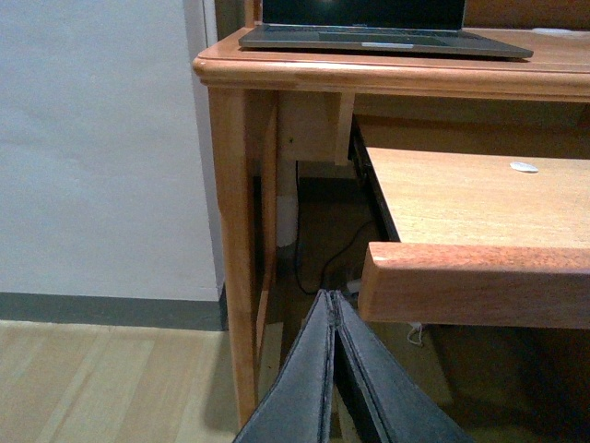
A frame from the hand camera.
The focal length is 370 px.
In this picture, how far from the camera is the desk leg @ x=231, y=232?
About 45.4 cm.
Tell me the distance from the viewpoint to the surface at x=172, y=122.
About 65.8 cm.
The surface at x=296, y=246 is how far from the desk leg @ x=231, y=232?
About 70.6 cm.
